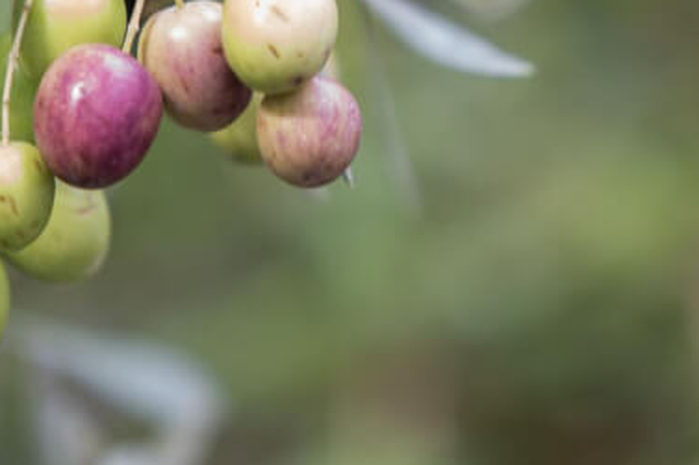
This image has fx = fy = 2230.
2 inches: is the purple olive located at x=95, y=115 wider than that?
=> Nope.
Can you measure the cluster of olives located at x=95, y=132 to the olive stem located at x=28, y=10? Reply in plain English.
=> Estimated: 1 inch.
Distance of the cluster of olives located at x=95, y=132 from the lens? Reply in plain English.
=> The cluster of olives located at x=95, y=132 sits about 12 inches away.
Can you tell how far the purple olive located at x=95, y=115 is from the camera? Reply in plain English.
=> I'd estimate 12 inches.
